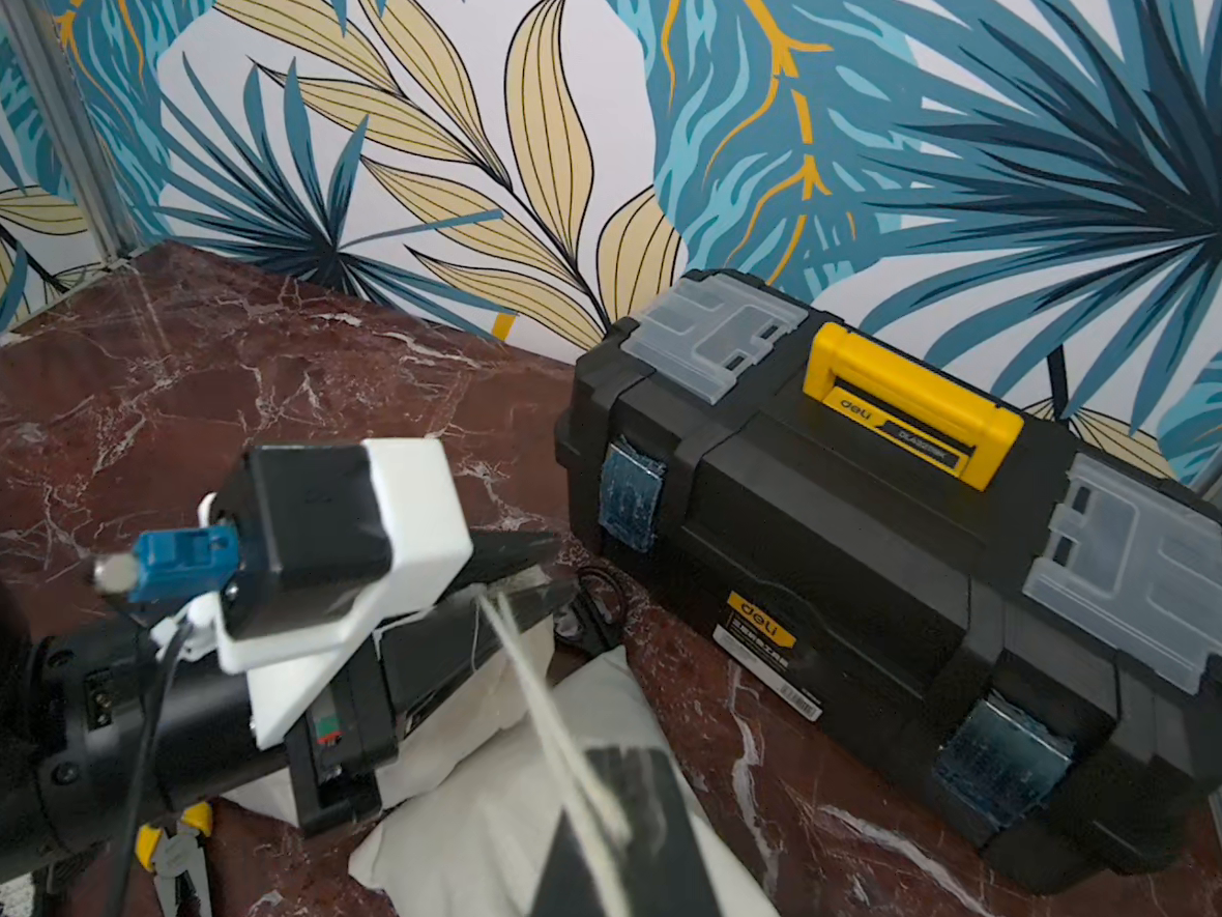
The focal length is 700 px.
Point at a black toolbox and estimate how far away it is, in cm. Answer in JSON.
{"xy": [984, 596], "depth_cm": 36.8}
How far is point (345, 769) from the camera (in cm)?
19.6
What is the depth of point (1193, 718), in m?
0.329
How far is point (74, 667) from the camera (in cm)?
18.9
